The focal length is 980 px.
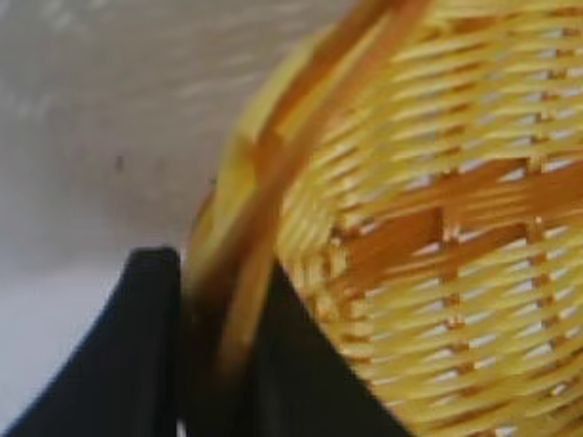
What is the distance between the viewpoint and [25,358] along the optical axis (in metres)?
0.18

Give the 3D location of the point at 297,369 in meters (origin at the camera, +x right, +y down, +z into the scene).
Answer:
(0.000, 0.014, 0.094)

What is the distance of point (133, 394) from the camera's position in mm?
88

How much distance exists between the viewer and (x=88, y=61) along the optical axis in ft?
0.58

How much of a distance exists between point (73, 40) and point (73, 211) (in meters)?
0.03

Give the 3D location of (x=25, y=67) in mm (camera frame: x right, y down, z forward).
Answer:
(-47, -26, 168)

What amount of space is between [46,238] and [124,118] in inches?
1.06

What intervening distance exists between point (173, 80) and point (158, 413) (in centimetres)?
11.2

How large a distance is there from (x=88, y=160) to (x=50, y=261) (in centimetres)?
2.0

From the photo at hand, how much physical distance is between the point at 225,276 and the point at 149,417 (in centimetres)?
2.9

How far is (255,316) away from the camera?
103mm

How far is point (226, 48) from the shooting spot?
19.8cm

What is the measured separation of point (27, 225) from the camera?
17.6cm

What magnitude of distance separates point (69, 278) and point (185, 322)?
8.5cm

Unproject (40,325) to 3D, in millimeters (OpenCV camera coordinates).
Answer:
(-46, 20, 182)

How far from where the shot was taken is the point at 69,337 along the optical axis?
0.19 metres

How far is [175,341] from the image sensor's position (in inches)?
3.99

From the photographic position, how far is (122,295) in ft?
0.35
